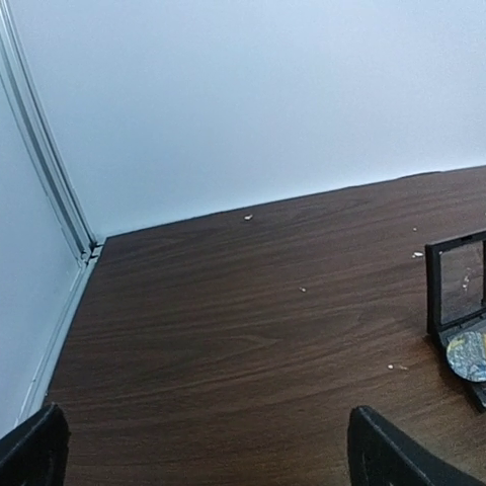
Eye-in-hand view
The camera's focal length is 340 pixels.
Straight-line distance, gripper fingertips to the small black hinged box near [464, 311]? 23.8 cm
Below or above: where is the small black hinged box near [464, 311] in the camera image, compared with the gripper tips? above
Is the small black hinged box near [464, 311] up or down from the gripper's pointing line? down
